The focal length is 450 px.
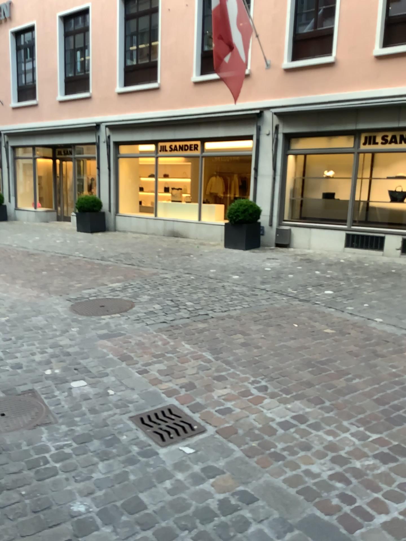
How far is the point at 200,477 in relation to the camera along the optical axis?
82.8 inches

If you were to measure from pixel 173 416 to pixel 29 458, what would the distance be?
830mm

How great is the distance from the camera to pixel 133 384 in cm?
313

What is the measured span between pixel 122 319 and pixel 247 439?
8.23 feet

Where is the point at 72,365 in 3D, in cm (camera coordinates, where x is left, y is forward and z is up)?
(100, 343, -77)

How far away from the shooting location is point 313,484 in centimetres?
206

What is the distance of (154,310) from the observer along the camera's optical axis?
4988 millimetres

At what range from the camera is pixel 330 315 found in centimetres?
489

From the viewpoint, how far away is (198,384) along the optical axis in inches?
124

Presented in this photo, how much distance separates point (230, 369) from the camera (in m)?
3.40

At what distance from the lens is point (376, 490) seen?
2.03 m

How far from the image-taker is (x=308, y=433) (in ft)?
8.20

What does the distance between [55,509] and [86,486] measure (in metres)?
0.18

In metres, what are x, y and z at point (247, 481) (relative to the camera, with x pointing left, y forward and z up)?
(-0.21, 2.08, -1.01)

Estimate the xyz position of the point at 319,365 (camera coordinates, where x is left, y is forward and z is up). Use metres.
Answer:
(-0.90, 3.46, -0.78)

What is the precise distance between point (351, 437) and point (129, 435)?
122 centimetres
